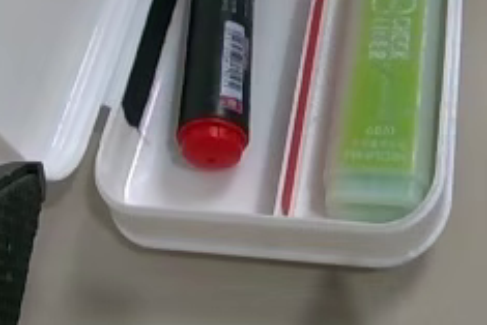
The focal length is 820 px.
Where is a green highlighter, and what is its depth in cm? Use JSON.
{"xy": [382, 150], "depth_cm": 19.8}
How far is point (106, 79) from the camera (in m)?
0.217
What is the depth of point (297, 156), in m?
0.211
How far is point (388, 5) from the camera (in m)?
0.225
